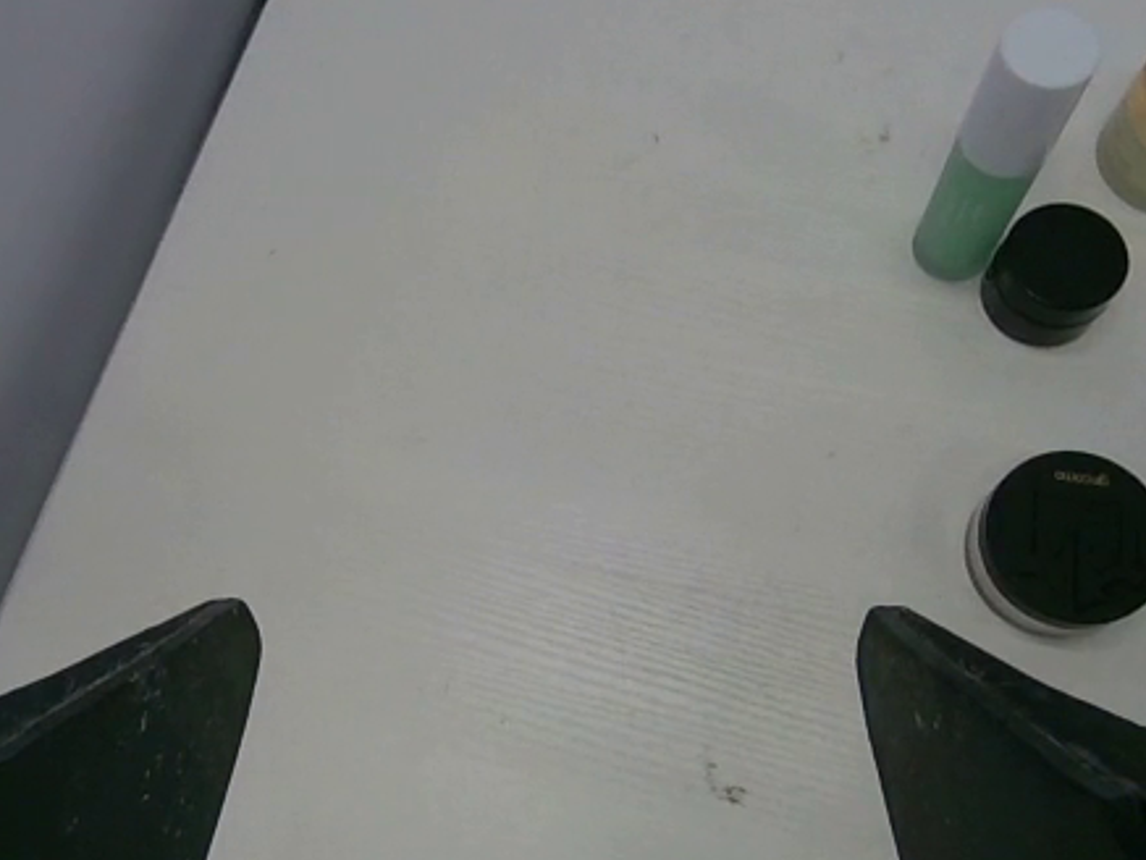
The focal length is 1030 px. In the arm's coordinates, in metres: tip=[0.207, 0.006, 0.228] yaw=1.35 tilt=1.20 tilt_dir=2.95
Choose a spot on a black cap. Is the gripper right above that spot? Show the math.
Black cap: pixel (1058, 268)
Where the gripper would land: (620, 749)
Gap right in the picture: about 0.160 m
Gap up in the picture: about 0.166 m
Picture right, in the arm's axes = (cos(yaw), sin(yaw)) = (cos(1.35), sin(1.35)) = (0.219, 0.976)
Picture up, in the arm's axes = (-sin(yaw), cos(yaw)) = (-0.976, 0.219)
Move = gap right * picture right + gap up * picture up = 0.160 * (0.219, 0.976) + 0.166 * (-0.976, 0.219) = (-0.127, 0.193) m
Target = tip + move = (0.207, 0.006) + (-0.127, 0.193) = (0.080, 0.199) m
Length of the move = sqrt((-0.127)^2 + 0.193^2) = 0.231 m
Lined up (within 0.02 m)? 0.231 >= 0.02, so no
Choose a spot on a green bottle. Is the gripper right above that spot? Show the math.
Green bottle: pixel (1045, 58)
Where the gripper would land: (620, 749)
Gap right in the picture: about 0.129 m
Gap up in the picture: about 0.187 m
Picture right, in the arm's axes = (cos(yaw), sin(yaw)) = (cos(1.35), sin(1.35)) = (0.219, 0.976)
Picture up, in the arm's axes = (-sin(yaw), cos(yaw)) = (-0.976, 0.219)
Move = gap right * picture right + gap up * picture up = 0.129 * (0.219, 0.976) + 0.187 * (-0.976, 0.219) = (-0.154, 0.167) m
Target = tip + move = (0.207, 0.006) + (-0.154, 0.167) = (0.053, 0.173) m
Length of the move = sqrt((-0.154)^2 + 0.167^2) = 0.227 m
Lined up (within 0.02 m)? 0.227 >= 0.02, so no
